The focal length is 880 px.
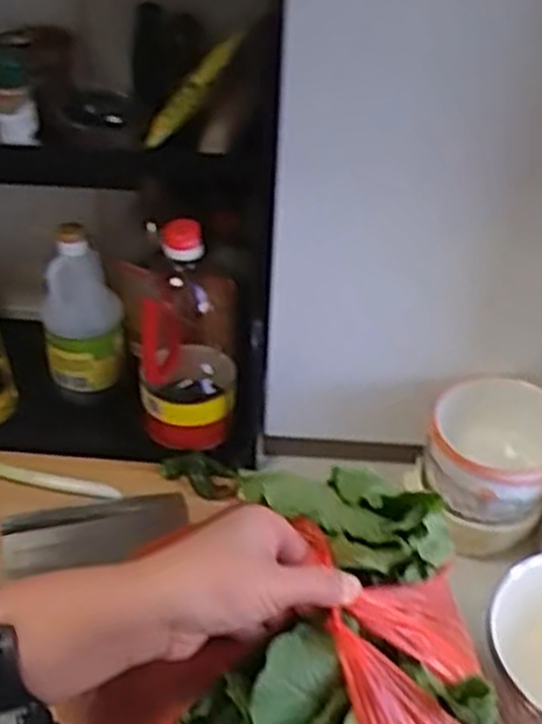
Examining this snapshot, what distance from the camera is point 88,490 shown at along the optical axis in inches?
34.71

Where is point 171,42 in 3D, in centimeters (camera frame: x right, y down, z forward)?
(-9.3, -29.8, 84.9)

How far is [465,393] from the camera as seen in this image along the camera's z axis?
0.857 m

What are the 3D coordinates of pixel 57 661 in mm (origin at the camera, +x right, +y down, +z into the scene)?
(-104, 146, 419)

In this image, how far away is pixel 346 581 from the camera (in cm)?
47.4

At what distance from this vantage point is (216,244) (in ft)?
3.139

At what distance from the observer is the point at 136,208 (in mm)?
940

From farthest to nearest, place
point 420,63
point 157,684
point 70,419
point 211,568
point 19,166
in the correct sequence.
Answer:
point 70,419 > point 19,166 > point 420,63 > point 157,684 > point 211,568

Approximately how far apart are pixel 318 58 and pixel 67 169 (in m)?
0.295

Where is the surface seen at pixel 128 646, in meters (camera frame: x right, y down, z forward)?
(-0.070, 0.140, 0.425)

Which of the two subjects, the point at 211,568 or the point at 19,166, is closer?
the point at 211,568

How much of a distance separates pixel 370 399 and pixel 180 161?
0.310 metres

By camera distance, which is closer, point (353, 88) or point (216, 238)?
point (353, 88)

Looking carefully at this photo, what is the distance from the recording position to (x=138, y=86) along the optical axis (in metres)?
0.850

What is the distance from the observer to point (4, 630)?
413 millimetres

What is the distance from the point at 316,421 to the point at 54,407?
29.3 centimetres

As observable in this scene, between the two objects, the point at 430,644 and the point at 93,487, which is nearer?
the point at 430,644

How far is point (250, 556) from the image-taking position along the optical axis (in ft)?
1.456

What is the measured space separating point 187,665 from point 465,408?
0.462m

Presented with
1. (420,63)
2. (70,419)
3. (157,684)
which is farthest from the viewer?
(70,419)

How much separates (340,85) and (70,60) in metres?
0.266

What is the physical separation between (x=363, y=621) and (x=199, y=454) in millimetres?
463

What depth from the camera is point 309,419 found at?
95.4cm
